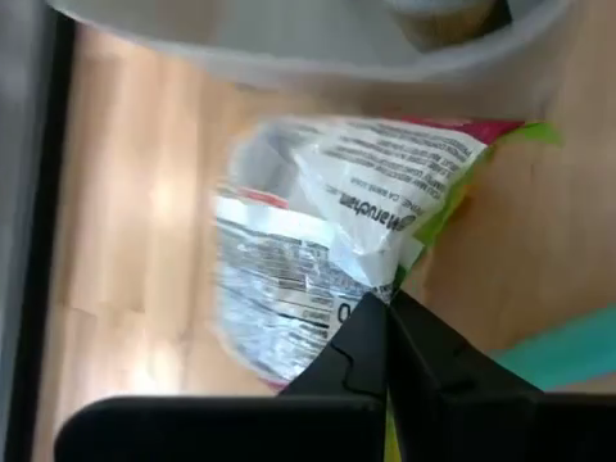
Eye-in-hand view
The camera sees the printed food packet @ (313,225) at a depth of 0.120 meters.
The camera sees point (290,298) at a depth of 0.127 meters.
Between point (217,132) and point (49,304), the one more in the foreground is point (217,132).
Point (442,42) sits 0.139 meters from the camera.
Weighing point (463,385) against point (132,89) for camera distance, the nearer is point (463,385).
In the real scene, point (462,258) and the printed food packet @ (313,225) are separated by 0.073 meters, point to point.
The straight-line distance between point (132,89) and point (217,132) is 0.083 meters.
